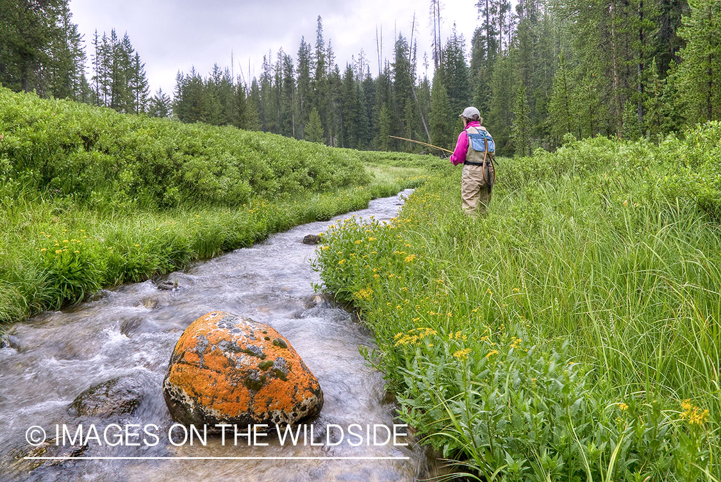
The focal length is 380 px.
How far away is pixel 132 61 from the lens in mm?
47719

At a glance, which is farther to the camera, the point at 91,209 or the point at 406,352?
the point at 91,209

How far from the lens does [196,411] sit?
9.00ft

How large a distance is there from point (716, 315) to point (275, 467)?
3173 mm

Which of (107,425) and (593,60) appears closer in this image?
(107,425)

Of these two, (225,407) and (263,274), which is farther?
(263,274)

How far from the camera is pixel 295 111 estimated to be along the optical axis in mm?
73688

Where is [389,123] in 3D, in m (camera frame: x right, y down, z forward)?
(4.34, -17.71, 57.38)

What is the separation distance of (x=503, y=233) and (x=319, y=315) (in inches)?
99.7

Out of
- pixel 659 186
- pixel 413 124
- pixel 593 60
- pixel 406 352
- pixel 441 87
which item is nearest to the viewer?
pixel 406 352

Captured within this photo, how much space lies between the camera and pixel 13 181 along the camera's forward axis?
678 centimetres

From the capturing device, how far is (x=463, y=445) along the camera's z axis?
201 centimetres

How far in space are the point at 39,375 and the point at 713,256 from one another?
5.91 metres

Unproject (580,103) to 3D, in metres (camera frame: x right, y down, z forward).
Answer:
(11.77, -7.36, 20.41)

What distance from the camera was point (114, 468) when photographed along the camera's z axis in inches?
96.3

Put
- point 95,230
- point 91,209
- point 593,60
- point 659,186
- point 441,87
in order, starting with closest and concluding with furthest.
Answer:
point 659,186 → point 95,230 → point 91,209 → point 593,60 → point 441,87

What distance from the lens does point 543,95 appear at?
41625mm

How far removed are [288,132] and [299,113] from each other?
175 inches

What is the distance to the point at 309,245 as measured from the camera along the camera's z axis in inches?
349

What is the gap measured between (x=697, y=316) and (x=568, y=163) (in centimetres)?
572

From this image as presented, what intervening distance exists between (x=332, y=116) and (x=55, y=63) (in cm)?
4459

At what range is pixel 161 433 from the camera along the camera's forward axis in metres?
2.75

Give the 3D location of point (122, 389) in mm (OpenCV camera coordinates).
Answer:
(-1963, 1225, 3146)
